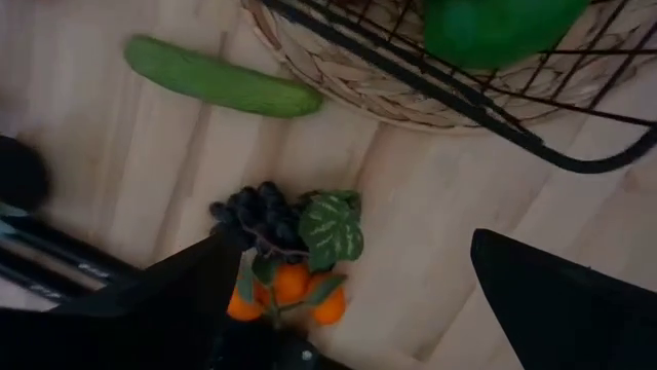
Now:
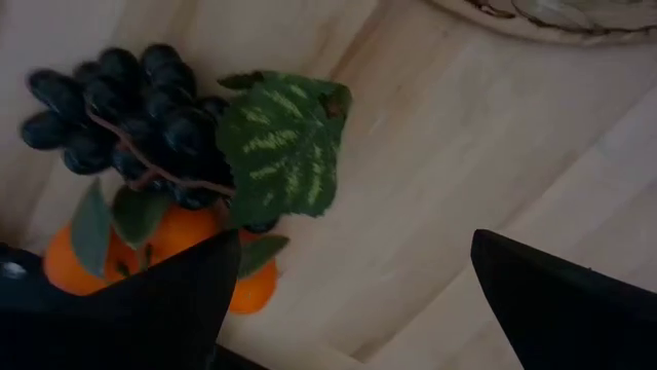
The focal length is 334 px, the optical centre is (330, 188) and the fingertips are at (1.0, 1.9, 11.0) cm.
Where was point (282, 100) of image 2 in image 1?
[326, 205]
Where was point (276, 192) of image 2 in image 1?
[330, 251]
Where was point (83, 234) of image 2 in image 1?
[242, 287]
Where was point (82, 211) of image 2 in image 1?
[241, 274]
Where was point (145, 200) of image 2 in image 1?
[270, 263]
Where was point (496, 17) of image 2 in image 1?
[443, 129]
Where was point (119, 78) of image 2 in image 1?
[250, 203]
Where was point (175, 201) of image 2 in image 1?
[283, 261]
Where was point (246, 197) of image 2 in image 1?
[316, 256]
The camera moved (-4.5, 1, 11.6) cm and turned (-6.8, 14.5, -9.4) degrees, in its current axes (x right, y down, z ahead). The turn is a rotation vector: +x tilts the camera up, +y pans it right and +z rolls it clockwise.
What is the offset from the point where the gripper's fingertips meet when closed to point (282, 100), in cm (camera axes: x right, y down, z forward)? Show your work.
Same point in image 1: (326, 205)
Lens distortion: small
Without the rotation = (326, 205) rotated by (6.8, -14.5, 9.4) degrees = (240, 157)
Disparity in y = 157 - 100 = 57 px
Pixels from centre = 157 - 188 = -31 px
Depth = (focal length · move down - pixels from centre · move ahead) / disparity = (334 · 1 - (-31) · 11.6) / 57 = (334 - (-359.6)) / 57 = 693.6 / 57 = 12.2 cm
Right of the camera = (x - centre x) · depth / focal length = (282 - 330) · 12.2 / 334 = -1.8 cm
Down from the camera = (y - centre y) · depth / focal length = (100 - 188) · 12.2 / 334 = -3.2 cm
Offset = (right, down, depth) - fingertips = (-1.8, -3.2, 12.2) - (1.0, 1.9, 11.0) = (-2.8, -5.1, 1.2) cm
Between the fingers? no
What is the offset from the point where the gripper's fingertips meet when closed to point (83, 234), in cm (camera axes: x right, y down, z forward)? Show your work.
Same point in image 1: (242, 287)
Lens distortion: small
Without the rotation = (242, 287) rotated by (6.8, -14.5, 9.4) degrees = (133, 230)
Disparity in x = 133 - 83 = 50 px
Pixels from centre = 133 - 330 = -197 px
Depth = (focal length · move right - pixels from centre · move ahead) / disparity = (334 · (-4.5) - (-197) · 11.6) / 50 = (-1503 - (-2285.2)) / 50 = 782.2 / 50 = 15.6 cm
Right of the camera ≈ -11.7 cm
Down from the camera ≈ 2.2 cm
Offset = (right, down, depth) - fingertips = (-11.7, 2.2, 15.6) - (1.0, 1.9, 11.0) = (-12.7, 0.3, 4.6) cm
Between the fingers? no
